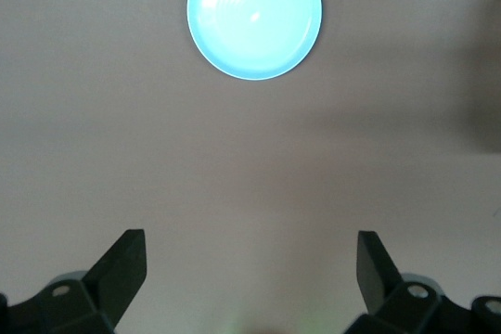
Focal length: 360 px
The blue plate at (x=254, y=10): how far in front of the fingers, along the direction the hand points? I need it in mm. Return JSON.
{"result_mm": 360}
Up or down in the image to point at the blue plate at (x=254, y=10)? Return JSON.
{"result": "up"}
